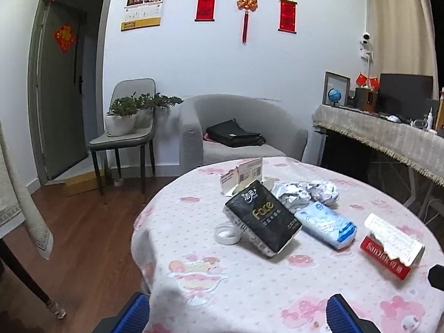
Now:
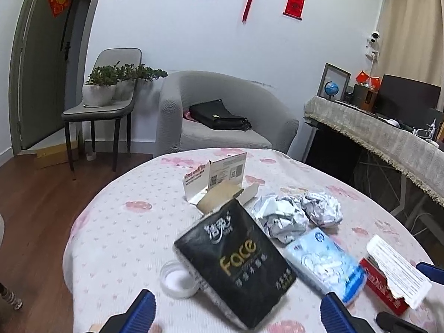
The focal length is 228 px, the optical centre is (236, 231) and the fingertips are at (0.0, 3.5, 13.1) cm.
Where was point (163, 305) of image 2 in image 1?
[217, 248]
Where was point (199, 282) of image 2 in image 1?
[241, 227]
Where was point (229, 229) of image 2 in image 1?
[256, 195]
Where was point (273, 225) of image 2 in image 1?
[285, 202]
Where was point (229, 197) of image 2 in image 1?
[253, 180]
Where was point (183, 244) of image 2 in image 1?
[230, 204]
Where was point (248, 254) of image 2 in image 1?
[268, 209]
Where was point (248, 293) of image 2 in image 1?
[271, 231]
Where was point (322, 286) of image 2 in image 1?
[323, 234]
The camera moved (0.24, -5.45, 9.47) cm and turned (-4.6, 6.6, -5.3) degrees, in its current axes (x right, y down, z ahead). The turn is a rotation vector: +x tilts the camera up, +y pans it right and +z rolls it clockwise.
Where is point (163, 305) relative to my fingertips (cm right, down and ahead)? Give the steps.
Match in image 1: (217, 248)
Lens distortion: small
Without the rotation = (217, 248) rotated by (4.6, -6.6, 5.3) degrees = (190, 227)
Parallax in y = 227 - 305 = -78 px
Pixels from centre = 227 - 231 = -4 px
Depth = (focal length · move down - pixels from centre · move ahead) / parallax = (228 · (-5.45) - (-4) · 9.47) / (-78) = (-1242.6 - (-37.88)) / (-78) = -1204.72 / (-78) = 15.4 cm
Right of the camera ≈ -5.4 cm
Down from the camera ≈ 5.4 cm
Offset = (right, down, depth) - fingertips = (-5.4, 5.4, 15.4) - (0.0, 3.5, 13.1) = (-5.4, 1.9, 2.3) cm
Between the fingers? no
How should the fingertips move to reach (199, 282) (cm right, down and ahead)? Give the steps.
Match in image 1: (241, 227)
Lens distortion: small
Without the rotation = (241, 227) rotated by (4.6, -6.6, 5.3) degrees = (216, 208)
Parallax in y = 208 - 282 = -74 px
Pixels from centre = 208 - 231 = -23 px
Depth = (focal length · move down - pixels from centre · move ahead) / parallax = (228 · (-5.45) - (-23) · 9.47) / (-74) = (-1242.6 - (-217.81)) / (-74) = -1024.79 / (-74) = 13.8 cm
Right of the camera = (x - centre x) · depth / focal length = (199 - 236) · 13.8 / 228 = -2.2 cm
Down from the camera = (y - centre y) · depth / focal length = (282 - 231) · 13.8 / 228 = 3.1 cm
Offset = (right, down, depth) - fingertips = (-2.2, 3.1, 13.8) - (0.0, 3.5, 13.1) = (-2.2, -0.4, 0.7) cm
Between the fingers? maybe
